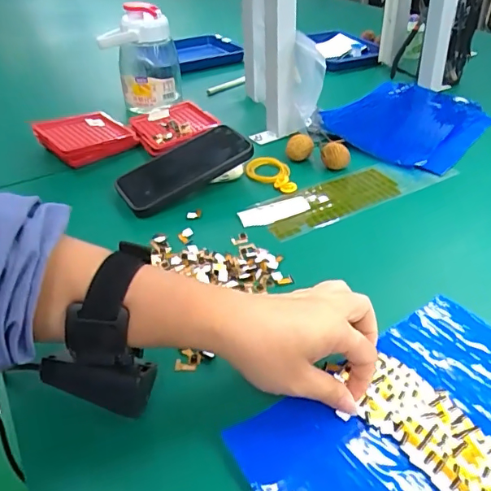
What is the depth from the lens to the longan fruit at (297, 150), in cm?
63.3
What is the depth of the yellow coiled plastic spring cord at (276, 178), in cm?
59.8
